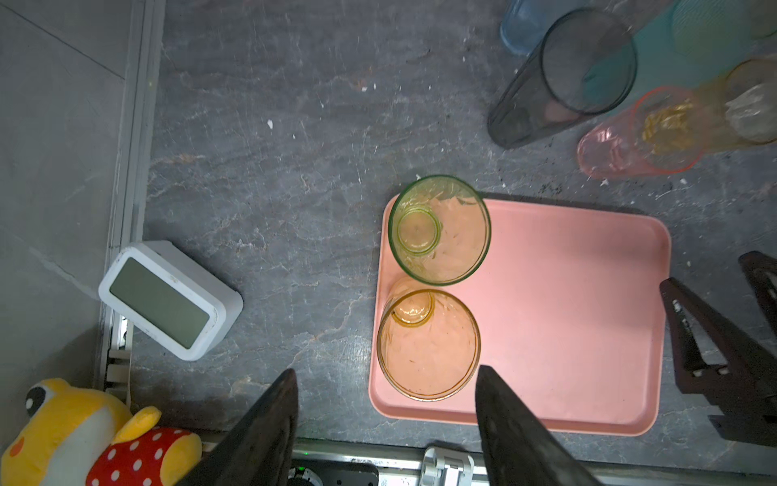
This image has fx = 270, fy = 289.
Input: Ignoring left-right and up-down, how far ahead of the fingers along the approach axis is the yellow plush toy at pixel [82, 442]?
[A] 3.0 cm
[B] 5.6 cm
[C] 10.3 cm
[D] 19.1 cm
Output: [C] 10.3 cm
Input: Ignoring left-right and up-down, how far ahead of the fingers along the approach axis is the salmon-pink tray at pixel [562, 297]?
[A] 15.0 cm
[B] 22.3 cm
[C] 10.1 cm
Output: [B] 22.3 cm
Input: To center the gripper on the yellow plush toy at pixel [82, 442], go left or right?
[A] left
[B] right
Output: [A] left
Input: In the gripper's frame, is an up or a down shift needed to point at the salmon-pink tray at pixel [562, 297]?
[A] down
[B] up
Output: [A] down
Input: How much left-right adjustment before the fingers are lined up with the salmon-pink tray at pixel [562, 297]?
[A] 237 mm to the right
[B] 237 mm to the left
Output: [A] 237 mm to the right
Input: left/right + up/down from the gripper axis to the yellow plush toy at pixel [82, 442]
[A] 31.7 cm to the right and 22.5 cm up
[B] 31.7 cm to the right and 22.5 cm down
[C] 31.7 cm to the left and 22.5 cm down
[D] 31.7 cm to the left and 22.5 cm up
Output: [C] 31.7 cm to the left and 22.5 cm down
